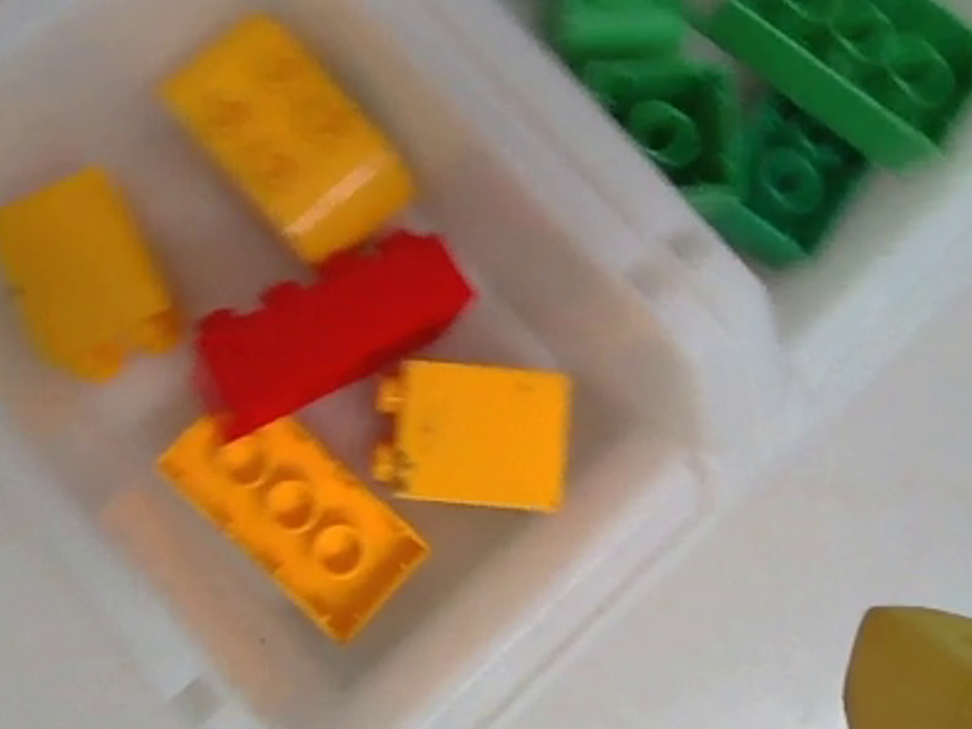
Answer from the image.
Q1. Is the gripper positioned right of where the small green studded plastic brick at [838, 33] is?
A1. no

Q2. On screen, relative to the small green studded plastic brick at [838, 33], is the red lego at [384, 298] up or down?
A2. down

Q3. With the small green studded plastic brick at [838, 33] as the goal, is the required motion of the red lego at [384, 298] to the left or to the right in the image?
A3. right

